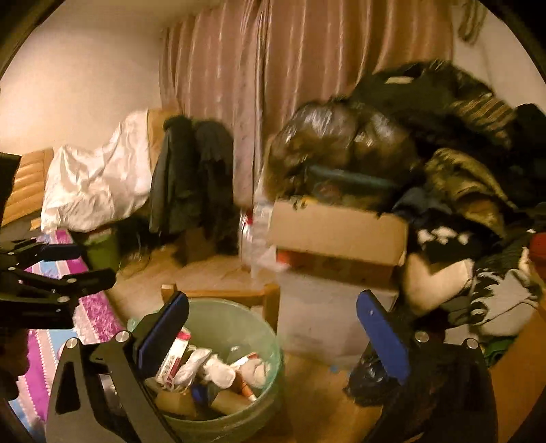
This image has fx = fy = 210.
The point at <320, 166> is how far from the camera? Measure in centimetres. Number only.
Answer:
52.4
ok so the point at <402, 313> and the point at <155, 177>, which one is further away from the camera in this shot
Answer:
point at <155, 177>
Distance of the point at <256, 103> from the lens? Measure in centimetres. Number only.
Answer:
111.0
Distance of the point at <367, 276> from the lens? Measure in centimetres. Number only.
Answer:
61.7
